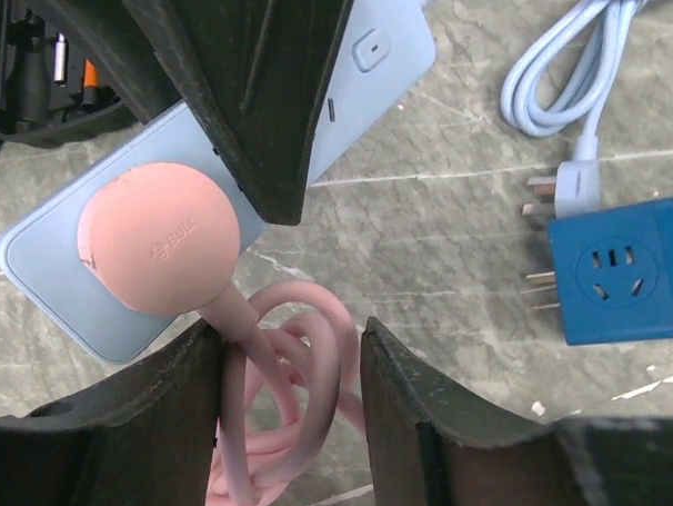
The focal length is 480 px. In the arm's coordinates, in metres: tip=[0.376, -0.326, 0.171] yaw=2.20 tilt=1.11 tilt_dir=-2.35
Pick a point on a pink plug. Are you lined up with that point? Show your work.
Pink plug: at (159, 225)
Going straight down, the gripper lands at: (303, 327)
Gap right in the image ≈ -0.014 m
Gap up in the image ≈ 0.019 m
Image right, in the arm's axes = (cos(yaw), sin(yaw)) = (cos(2.20), sin(2.20)) = (-0.589, 0.808)
Image up, in the arm's axes = (-sin(yaw), cos(yaw)) = (-0.808, -0.589)
Move = gap right × image right + gap up × image up = -0.014 × (-0.589, 0.808) + 0.019 × (-0.808, -0.589) = (-0.007, -0.023) m
Target = tip + move = (0.376, -0.326) + (-0.007, -0.023) = (0.369, -0.349) m
Length of the move = √((-0.007)² + (-0.023)²) = 0.024 m
Lined up (within 0.02 m)? 0.024 ≥ 0.02, so no
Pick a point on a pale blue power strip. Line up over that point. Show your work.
Pale blue power strip: at (388, 47)
Going straight down, the gripper lands at: (303, 327)
Gap right in the image ≈ 0.029 m
Gap up in the image ≈ 0.096 m
Image right, in the arm's axes = (cos(yaw), sin(yaw)) = (cos(2.20), sin(2.20)) = (-0.589, 0.808)
Image up, in the arm's axes = (-sin(yaw), cos(yaw)) = (-0.808, -0.589)
Move = gap right × image right + gap up × image up = 0.029 × (-0.589, 0.808) + 0.096 × (-0.808, -0.589) = (-0.095, -0.033) m
Target = tip + move = (0.376, -0.326) + (-0.095, -0.033) = (0.281, -0.359) m
Length of the move = √((-0.095)² + (-0.033)²) = 0.101 m
Already lined up (within 0.02 m)? 0.101 ≥ 0.02, so no
